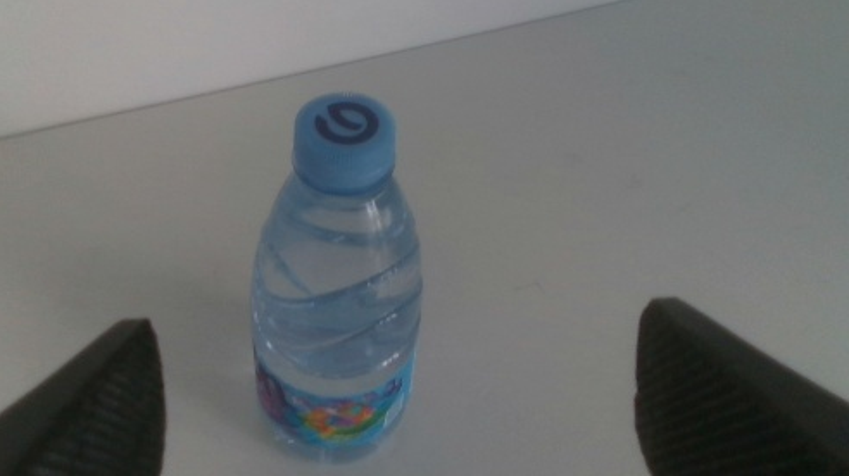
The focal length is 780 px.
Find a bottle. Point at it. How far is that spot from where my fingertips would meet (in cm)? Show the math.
Where the fingertips would meet: pixel (406, 368), depth ≈ 11.9 cm
Bottle: pixel (342, 285), depth ≈ 26.0 cm
Forward = object depth - fingertip depth = 26.0 - 11.9 = 14.1 cm
Right of the fingertips ≈ -1.6 cm
Down from the fingertips ≈ 0.9 cm
Distance = √(forward² + right² + down²) = √(14.1² + (-1.6)² + 0.9²) = 14.2 cm
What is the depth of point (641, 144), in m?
0.498
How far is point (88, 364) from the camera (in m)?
0.099
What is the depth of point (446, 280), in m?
0.404
